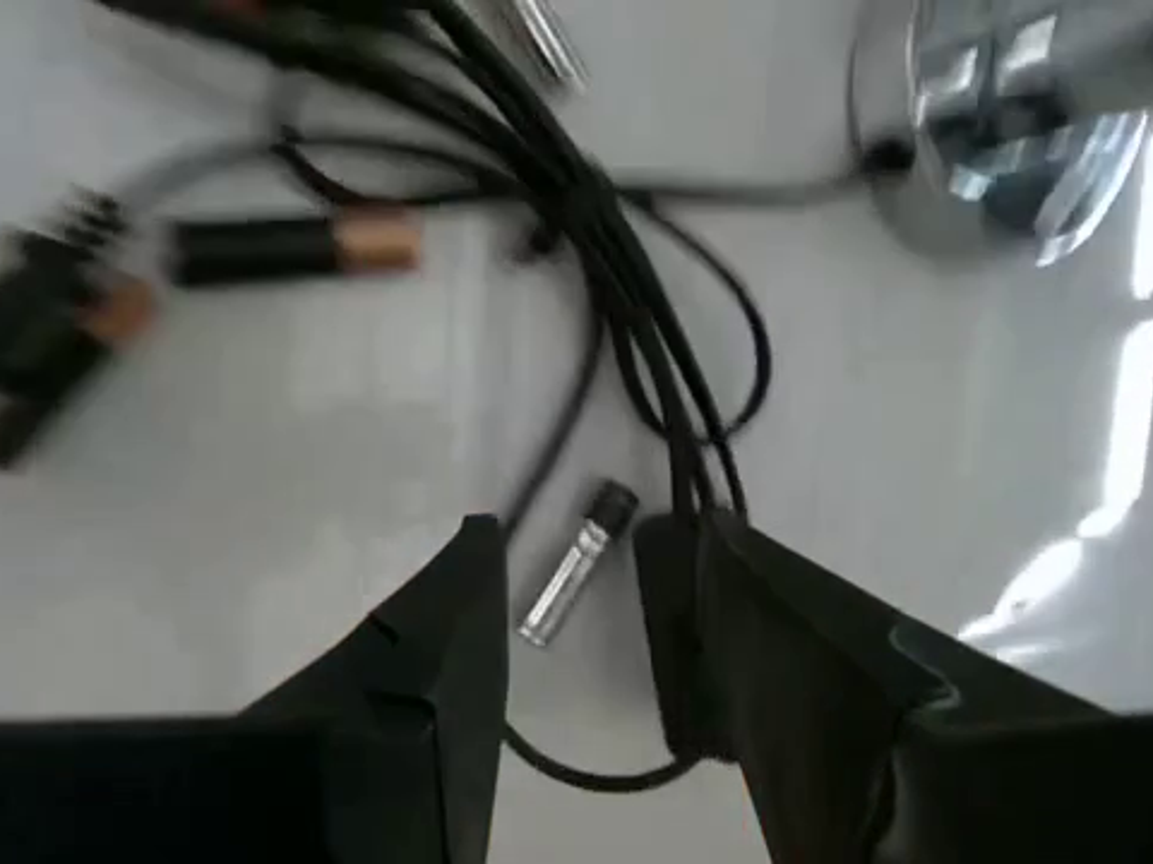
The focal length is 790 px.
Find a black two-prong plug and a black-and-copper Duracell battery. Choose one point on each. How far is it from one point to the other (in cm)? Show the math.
Black two-prong plug: at (25, 334), depth ≈ 13.9 cm
Black-and-copper Duracell battery: at (229, 253), depth ≈ 15.7 cm
Offset in the image plane ≈ 3.5 cm
Depth offset = 15.7 − 13.9 = 1.8 cm
Total distance = √(offset in the image plane² + depth offset²) = √(3.5² + 1.8²) = 3.9 cm
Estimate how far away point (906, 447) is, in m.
0.24
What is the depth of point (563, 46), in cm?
18.7
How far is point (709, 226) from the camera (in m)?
0.21
